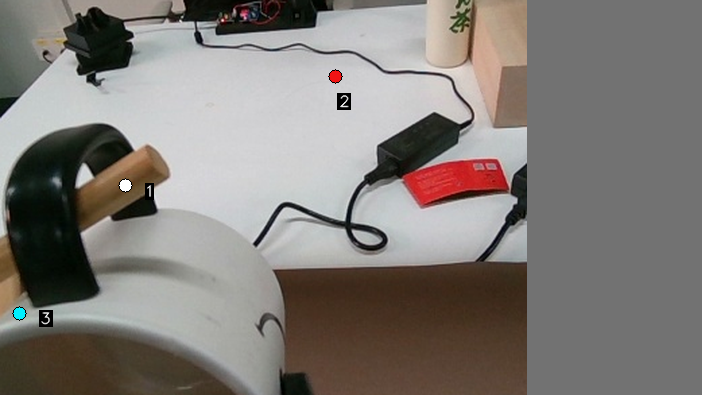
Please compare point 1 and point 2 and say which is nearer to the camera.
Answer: Point 1
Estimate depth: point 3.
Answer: 0.123 m
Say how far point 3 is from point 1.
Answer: 0.037 m
